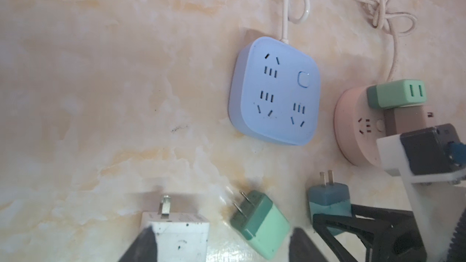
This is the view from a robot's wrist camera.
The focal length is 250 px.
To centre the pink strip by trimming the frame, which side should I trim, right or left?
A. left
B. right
A. left
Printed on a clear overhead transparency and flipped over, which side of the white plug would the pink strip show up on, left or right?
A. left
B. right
A. left
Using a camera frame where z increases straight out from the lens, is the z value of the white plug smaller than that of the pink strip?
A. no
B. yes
B. yes
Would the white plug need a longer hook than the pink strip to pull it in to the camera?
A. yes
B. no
B. no
